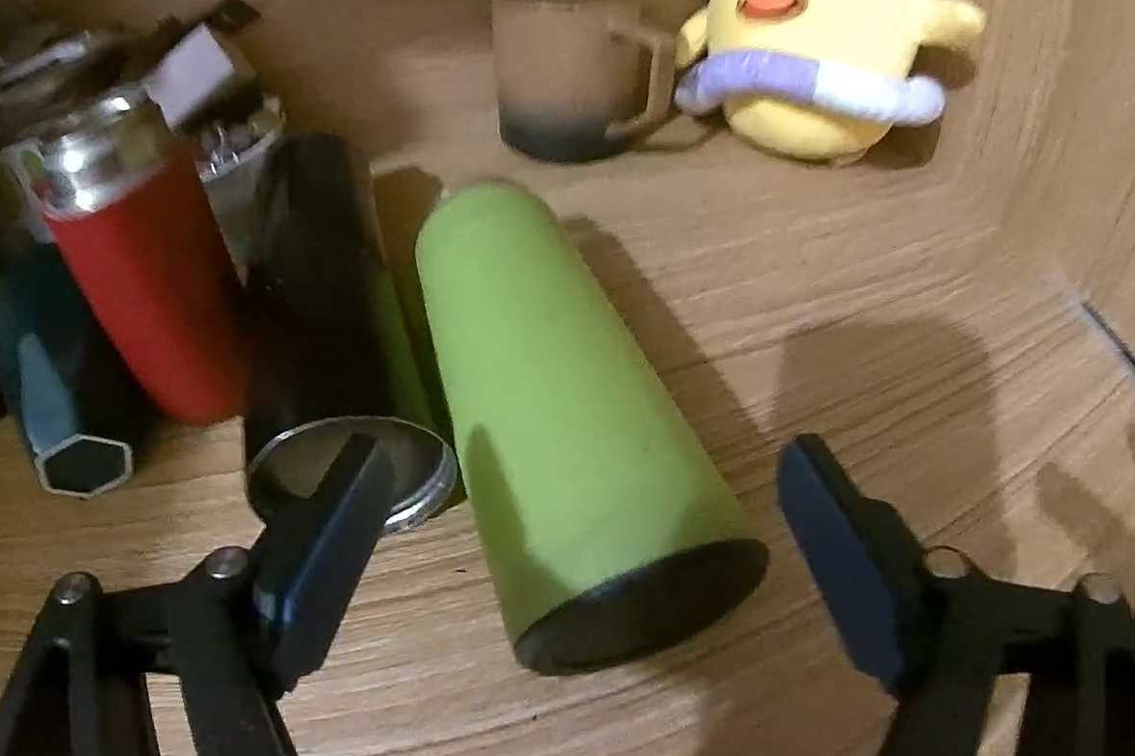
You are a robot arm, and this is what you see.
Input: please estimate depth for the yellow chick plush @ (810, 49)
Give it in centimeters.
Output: 28.6
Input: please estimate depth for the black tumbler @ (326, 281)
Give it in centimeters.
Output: 17.7
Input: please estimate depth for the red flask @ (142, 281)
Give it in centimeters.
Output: 15.4
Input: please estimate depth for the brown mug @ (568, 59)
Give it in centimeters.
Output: 30.4
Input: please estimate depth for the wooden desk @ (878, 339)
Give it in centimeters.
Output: 23.8
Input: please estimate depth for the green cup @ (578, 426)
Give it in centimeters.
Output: 13.5
